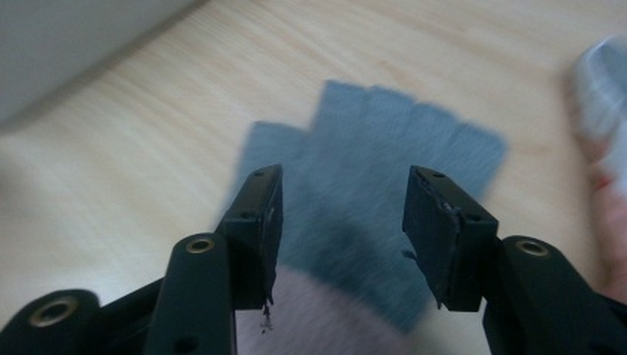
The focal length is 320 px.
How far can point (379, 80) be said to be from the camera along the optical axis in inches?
7.20

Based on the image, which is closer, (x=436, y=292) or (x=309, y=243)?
(x=436, y=292)

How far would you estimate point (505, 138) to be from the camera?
160 mm

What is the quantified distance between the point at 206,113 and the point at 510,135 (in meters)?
0.160

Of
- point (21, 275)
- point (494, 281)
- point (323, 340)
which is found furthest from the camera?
point (21, 275)

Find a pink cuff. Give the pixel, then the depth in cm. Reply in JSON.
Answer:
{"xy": [315, 315], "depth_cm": 11.5}

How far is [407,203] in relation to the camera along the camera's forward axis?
104 mm

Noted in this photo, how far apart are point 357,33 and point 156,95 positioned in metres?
0.128

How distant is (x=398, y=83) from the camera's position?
181 mm

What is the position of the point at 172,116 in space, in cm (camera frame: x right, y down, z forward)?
(-7.8, -3.4, 17.7)

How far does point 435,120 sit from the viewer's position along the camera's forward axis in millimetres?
153

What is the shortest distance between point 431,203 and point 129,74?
19.4 cm

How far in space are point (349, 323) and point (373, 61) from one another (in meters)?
0.145

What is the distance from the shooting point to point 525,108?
16.9 cm

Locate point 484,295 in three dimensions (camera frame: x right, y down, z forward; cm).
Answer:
(3.8, 2.6, 7.1)

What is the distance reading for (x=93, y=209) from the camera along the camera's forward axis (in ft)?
0.499

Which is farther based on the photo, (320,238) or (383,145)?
(383,145)

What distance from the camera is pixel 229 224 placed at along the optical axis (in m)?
0.072
